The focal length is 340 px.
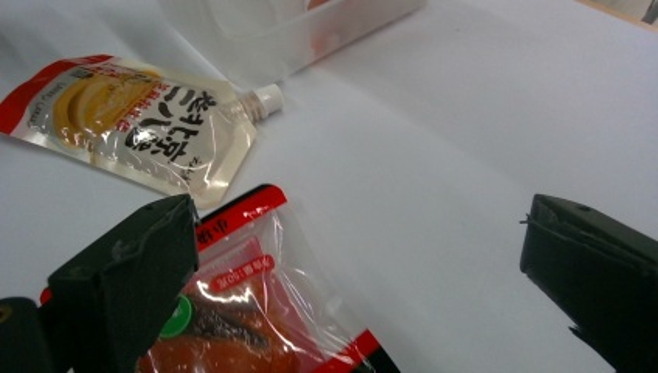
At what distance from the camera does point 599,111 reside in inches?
9.58

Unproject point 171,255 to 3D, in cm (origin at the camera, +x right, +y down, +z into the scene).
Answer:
(-3.5, 1.5, 7.4)

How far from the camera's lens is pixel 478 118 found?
0.236m

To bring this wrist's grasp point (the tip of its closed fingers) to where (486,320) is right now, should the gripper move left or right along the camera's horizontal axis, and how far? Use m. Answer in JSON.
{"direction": "right", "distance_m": 0.067}

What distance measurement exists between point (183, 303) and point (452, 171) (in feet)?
0.540

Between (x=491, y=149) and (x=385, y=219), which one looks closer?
(x=385, y=219)

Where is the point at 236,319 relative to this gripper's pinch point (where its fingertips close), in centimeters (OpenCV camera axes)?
(-4.6, 4.7, 2.4)

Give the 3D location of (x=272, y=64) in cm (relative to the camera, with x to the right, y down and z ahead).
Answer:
(-3.7, -8.1, 22.6)

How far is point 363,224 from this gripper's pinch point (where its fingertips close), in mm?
78

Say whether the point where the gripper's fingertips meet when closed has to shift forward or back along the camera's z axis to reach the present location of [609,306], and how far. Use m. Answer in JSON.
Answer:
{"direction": "back", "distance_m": 0.048}

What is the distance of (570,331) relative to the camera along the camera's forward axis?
15.9 cm

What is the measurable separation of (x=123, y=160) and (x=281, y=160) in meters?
0.092

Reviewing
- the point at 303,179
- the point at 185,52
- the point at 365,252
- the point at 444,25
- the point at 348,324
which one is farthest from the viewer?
the point at 444,25

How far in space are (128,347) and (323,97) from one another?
0.684 feet

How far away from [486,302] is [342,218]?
0.275 feet

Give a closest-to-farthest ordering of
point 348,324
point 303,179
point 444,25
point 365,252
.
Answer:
point 348,324, point 365,252, point 303,179, point 444,25

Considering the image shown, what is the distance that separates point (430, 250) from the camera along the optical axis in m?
0.180

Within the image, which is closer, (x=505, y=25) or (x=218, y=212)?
(x=218, y=212)

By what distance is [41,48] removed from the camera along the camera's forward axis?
0.882 feet

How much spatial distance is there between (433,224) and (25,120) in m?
0.255

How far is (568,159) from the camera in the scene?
0.714 feet

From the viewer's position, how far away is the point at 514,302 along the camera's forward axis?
0.543ft

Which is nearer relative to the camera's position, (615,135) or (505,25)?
(615,135)

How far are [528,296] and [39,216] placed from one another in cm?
26.5

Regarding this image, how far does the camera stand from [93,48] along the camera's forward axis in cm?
27.1

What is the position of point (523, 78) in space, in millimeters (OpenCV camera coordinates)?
(153, -84, 262)

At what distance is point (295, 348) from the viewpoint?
136 mm
